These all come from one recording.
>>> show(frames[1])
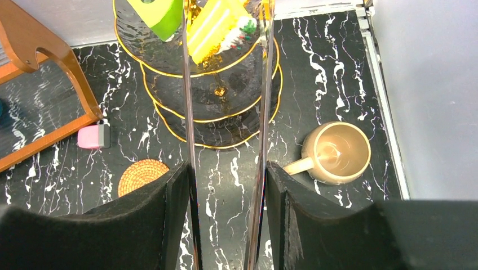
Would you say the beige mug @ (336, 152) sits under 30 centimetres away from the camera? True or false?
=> False
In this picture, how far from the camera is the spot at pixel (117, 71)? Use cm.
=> 49.8 centimetres
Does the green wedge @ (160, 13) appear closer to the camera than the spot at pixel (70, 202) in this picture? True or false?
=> True
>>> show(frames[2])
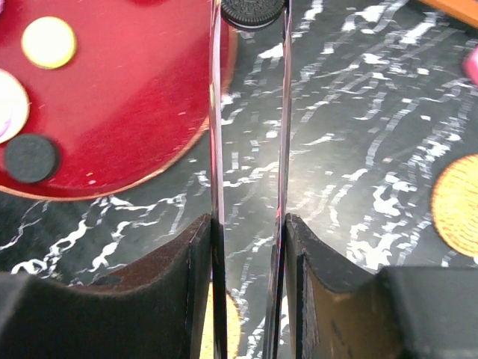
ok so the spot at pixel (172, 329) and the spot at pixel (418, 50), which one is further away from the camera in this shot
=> The spot at pixel (418, 50)
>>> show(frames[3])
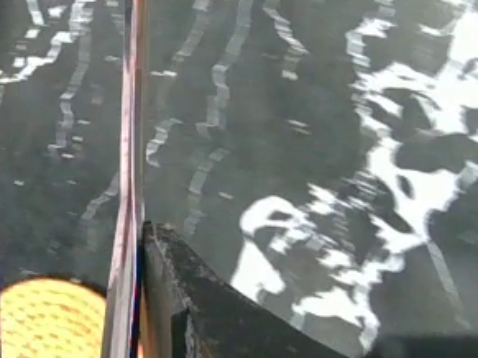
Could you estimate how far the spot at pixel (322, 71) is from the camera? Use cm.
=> 26.3 centimetres
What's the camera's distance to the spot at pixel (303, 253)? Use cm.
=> 27.1 centimetres
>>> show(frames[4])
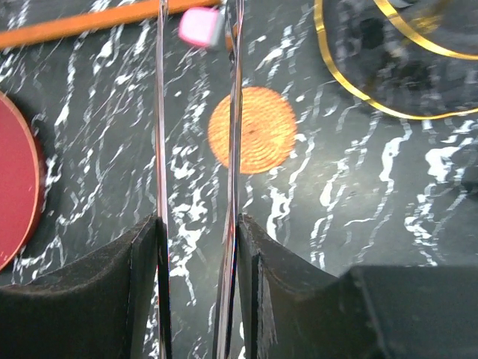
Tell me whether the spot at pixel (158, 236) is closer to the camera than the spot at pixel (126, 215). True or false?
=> True
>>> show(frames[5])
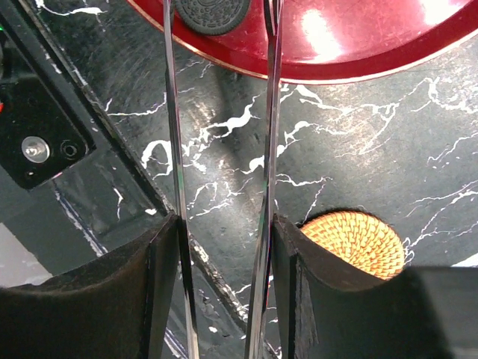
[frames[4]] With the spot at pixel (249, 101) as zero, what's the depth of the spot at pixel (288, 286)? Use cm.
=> -33.9 centimetres
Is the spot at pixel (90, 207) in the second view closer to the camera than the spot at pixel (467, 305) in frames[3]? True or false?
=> False
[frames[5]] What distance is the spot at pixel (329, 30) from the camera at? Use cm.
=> 20.1 centimetres
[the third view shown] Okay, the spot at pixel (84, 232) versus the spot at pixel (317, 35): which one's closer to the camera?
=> The spot at pixel (317, 35)
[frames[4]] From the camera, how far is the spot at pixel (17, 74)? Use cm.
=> 44.4 centimetres
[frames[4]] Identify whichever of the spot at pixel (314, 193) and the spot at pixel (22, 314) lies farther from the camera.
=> The spot at pixel (314, 193)
